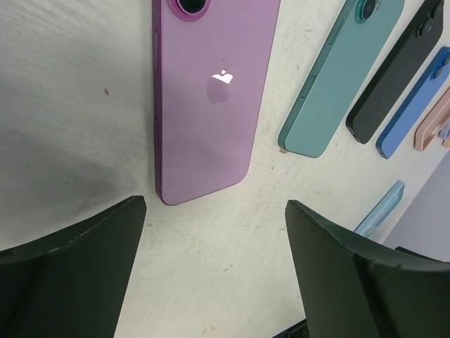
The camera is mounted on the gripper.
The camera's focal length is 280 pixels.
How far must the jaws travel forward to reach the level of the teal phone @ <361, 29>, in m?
approx. 0.13 metres
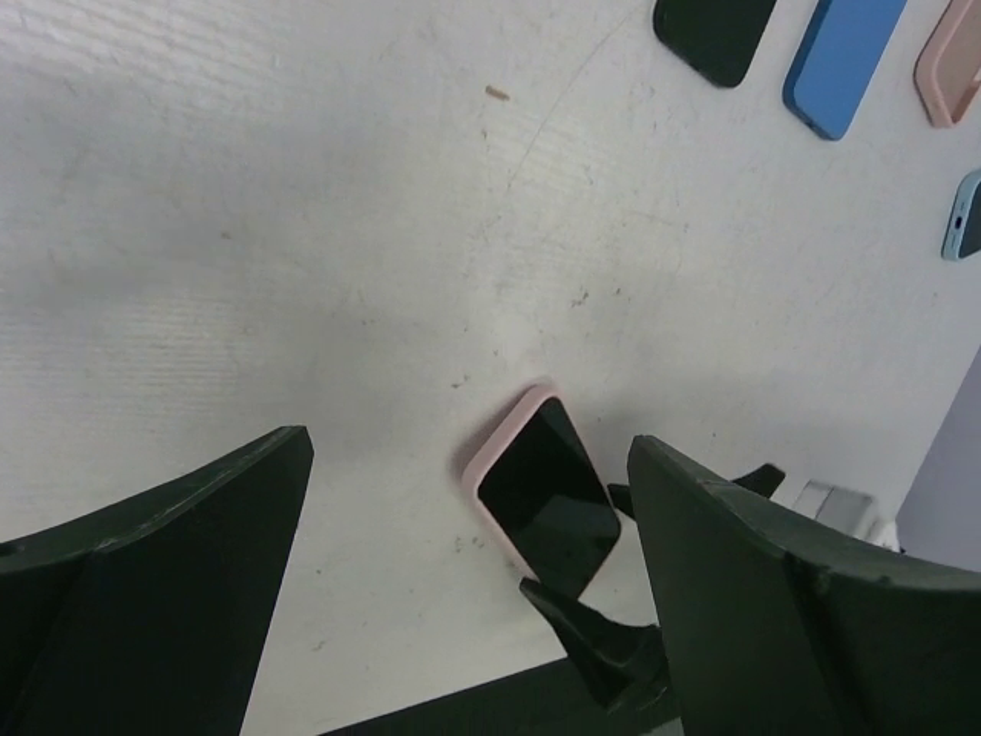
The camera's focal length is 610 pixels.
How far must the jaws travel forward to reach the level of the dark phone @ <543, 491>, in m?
approx. 0.08 metres
